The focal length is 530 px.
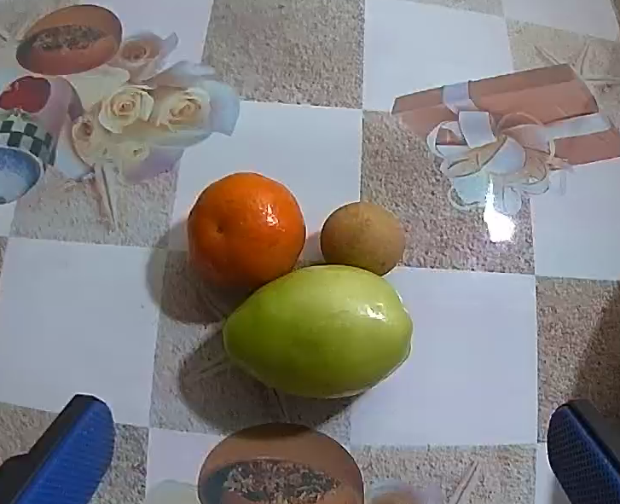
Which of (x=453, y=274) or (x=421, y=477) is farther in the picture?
(x=453, y=274)

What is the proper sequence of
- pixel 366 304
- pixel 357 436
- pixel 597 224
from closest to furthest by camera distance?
1. pixel 366 304
2. pixel 357 436
3. pixel 597 224

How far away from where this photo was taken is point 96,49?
204 mm

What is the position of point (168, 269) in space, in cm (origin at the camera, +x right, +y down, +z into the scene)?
(-5.0, 0.6, 17.9)

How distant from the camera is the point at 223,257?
0.155 m

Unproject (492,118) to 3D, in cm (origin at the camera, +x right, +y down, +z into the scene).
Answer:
(7.5, -5.5, 20.1)

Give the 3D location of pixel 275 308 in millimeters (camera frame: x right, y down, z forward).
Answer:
(-10, 16, 144)

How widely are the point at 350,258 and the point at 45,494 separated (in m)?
0.112

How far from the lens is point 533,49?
212mm

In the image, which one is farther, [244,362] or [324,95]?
[324,95]

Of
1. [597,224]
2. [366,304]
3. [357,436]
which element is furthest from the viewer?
[597,224]

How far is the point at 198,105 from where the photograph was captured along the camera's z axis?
7.75 inches

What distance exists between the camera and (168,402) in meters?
0.166

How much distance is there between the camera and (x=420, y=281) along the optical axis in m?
0.181

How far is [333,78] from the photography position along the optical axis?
0.666 feet

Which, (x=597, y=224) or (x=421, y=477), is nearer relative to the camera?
(x=421, y=477)

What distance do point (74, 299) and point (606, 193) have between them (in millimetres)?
213

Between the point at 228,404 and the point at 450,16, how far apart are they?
0.616 ft

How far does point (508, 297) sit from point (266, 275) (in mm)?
89

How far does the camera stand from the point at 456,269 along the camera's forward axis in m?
0.183

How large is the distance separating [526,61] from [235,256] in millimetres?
158

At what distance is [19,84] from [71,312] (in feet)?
0.354

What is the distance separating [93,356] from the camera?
6.64 inches
